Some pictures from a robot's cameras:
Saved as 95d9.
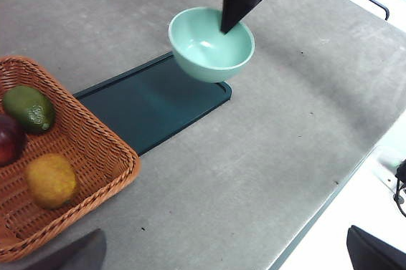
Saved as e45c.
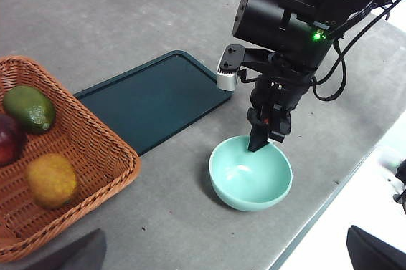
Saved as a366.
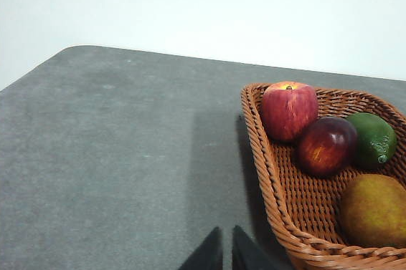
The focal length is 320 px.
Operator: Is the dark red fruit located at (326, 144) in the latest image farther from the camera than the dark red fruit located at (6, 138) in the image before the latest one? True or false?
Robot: False
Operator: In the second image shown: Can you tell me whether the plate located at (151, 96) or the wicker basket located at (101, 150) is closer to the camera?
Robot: The wicker basket
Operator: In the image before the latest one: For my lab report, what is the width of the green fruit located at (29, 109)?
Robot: 5.0 cm
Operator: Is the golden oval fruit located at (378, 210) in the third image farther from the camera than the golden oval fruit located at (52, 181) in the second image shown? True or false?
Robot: False
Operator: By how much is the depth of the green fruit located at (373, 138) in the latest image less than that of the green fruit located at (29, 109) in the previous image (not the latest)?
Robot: 9.6 cm
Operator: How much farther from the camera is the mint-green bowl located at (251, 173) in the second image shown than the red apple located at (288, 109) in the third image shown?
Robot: 14.0 cm
